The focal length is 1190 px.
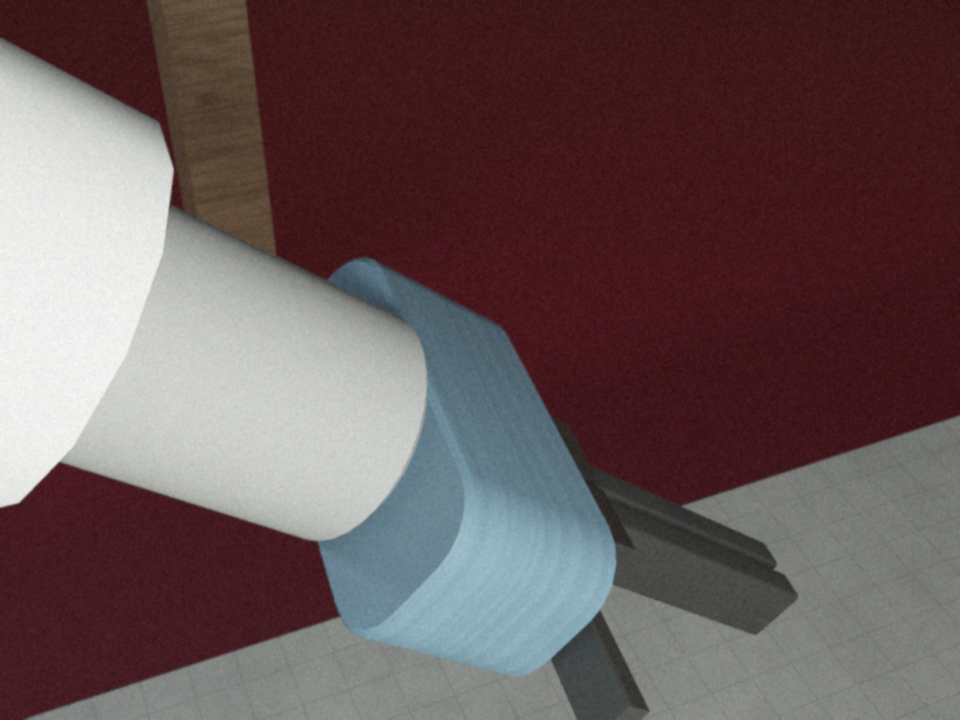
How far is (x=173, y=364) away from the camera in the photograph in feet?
0.66

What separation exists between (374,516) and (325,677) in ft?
1.64

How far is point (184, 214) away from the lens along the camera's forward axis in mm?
215

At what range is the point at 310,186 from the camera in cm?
269.9

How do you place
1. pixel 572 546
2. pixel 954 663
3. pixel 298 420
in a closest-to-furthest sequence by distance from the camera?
pixel 298 420 → pixel 572 546 → pixel 954 663

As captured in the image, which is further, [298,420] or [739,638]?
[739,638]

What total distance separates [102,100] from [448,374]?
0.09 m

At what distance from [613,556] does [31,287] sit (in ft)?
0.42

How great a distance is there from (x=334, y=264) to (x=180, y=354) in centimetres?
229.6

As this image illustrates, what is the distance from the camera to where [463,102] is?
9.854 feet

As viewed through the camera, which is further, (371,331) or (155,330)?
(371,331)

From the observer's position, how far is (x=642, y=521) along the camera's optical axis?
0.30 metres

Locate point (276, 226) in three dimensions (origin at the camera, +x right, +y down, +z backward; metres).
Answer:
(-0.440, -0.289, -2.577)

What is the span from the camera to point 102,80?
3.07 meters

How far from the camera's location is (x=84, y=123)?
185mm

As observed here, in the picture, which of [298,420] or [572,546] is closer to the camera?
[298,420]

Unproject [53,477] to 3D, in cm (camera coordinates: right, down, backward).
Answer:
(-71.8, 19.8, -200.6)

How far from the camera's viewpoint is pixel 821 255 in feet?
8.27

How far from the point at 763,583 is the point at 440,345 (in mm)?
126

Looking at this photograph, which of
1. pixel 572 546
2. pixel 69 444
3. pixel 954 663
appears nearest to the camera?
pixel 69 444

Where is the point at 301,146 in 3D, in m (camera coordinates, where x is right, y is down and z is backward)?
(-0.424, -0.507, -2.831)

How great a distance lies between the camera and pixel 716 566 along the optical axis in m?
0.31
